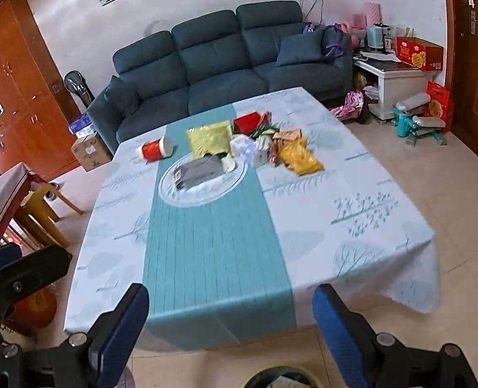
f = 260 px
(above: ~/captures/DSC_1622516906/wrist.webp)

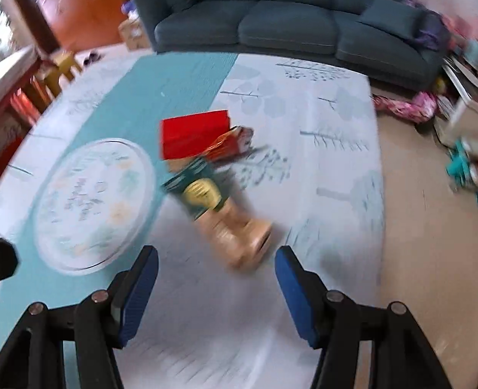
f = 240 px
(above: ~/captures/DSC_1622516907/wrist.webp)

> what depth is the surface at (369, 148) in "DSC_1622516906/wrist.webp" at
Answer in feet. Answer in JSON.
{"value_ft": 4.9}
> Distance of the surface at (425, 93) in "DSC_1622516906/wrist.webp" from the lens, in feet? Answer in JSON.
{"value_ft": 4.8}
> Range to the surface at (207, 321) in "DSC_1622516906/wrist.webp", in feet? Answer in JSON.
{"value_ft": 1.1}
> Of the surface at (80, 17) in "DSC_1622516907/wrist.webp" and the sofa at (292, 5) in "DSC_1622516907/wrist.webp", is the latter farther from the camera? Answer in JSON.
{"value": false}
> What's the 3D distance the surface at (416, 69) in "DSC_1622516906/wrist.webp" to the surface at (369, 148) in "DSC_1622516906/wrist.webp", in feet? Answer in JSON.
{"value_ft": 2.5}
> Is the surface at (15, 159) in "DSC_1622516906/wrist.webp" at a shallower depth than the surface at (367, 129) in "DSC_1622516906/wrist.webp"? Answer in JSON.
{"value": false}
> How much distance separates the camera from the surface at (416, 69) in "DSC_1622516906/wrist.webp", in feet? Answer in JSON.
{"value_ft": 4.5}
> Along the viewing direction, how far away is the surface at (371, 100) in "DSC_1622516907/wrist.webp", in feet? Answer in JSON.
{"value_ft": 1.0}
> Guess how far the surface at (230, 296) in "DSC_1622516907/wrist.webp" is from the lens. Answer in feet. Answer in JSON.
{"value_ft": 0.7}
